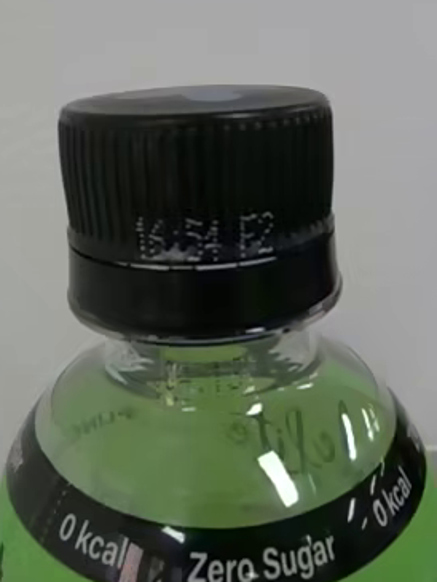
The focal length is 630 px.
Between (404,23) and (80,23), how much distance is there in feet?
0.526

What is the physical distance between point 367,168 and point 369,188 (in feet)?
0.033

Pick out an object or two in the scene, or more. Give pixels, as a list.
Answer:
- ribbed black cap [200, 179]
- PET bottle [222, 549]

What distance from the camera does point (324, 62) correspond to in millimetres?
259

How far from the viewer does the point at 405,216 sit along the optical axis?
1.054ft

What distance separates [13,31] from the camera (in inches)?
7.22

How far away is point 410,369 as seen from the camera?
362 millimetres

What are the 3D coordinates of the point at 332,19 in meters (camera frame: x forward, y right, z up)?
(0.256, 0.046, 0.110)

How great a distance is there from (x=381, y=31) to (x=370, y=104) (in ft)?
0.102

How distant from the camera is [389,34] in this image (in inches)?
11.02

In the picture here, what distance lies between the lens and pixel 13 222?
193 millimetres

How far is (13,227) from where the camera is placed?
0.193 metres

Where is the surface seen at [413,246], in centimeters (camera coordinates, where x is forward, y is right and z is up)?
(33.4, 10.4, 2.4)

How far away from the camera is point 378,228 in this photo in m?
0.311
